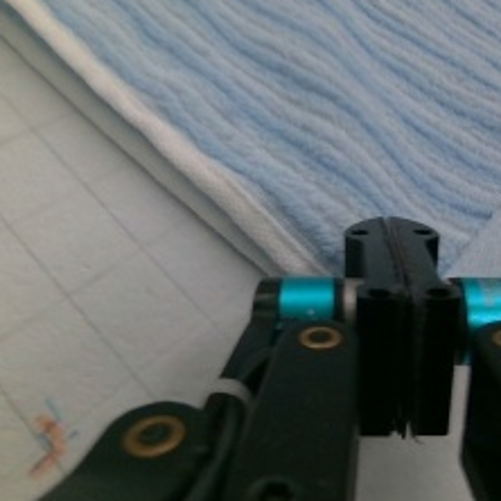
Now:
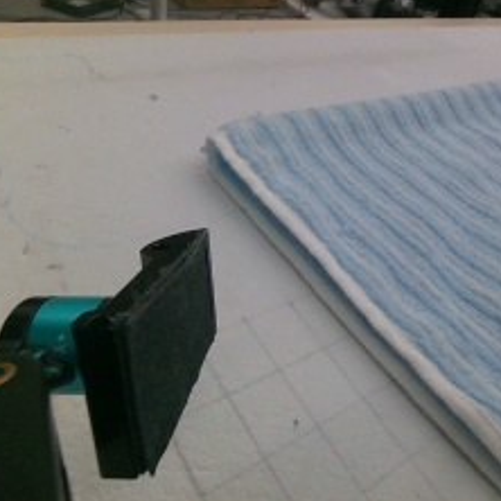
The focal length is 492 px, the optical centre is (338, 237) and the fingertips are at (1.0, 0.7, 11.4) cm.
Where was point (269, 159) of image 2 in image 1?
out of view
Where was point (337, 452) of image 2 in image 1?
[33, 253]
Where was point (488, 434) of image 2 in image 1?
[239, 209]
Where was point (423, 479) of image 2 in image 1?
[158, 270]
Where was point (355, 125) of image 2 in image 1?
out of view
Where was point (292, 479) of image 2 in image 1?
out of view
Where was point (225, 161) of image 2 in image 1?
out of view
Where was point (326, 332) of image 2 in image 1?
[38, 110]
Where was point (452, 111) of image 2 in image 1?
out of view
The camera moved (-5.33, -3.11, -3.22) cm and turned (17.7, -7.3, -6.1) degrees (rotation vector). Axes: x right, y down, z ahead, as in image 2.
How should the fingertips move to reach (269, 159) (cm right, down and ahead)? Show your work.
In image 1: out of view, so can't triangulate
Depth by eye ≈ 25.3 cm
Right of the camera = (x − centre x) × depth / focal length = (269 − 338) × 25.3 / 492 = -3.5 cm
Down from the camera = (y − centre y) × depth / focal length = (159 − 237) × 25.3 / 492 = -4.0 cm
From the fingertips = (right, down, depth) − fingertips = (-3.5, -4.0, 25.3) − (1.0, 0.7, 11.4) = (-4.5, -4.7, 13.9) cm
Between the fingers? no
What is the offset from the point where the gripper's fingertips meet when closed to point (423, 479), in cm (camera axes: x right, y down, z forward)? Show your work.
In image 1: (158, 270)
Lens distortion: small
With the camera's turn undone = (158, 270) rotated by (-17.7, 7.3, 6.1) degrees = (207, 409)
Disparity in x = 207 − 423 = -216 px
Pixels from centre = 207 − 338 = -131 px
Depth = (focal length × move right − pixels from centre × move ahead) / disparity = (492 × (-5.33) − (-131) × (-3.22)) / (-216) = (-2622.36 − 421.82) / (-216) = -3044.18 / (-216) = 14.1 cm
Right of the camera = (x − centre x) × depth / focal length = (423 − 338) × 14.1 / 492 = 2.4 cm
Down from the camera = (y − centre y) × depth / focal length = (479 − 237) × 14.1 / 492 = 6.9 cm
From the fingertips = (right, down, depth) − fingertips = (2.4, 6.9, 14.1) − (1.0, 0.7, 11.4) = (1.4, 6.2, 2.7) cm
Between the fingers? no
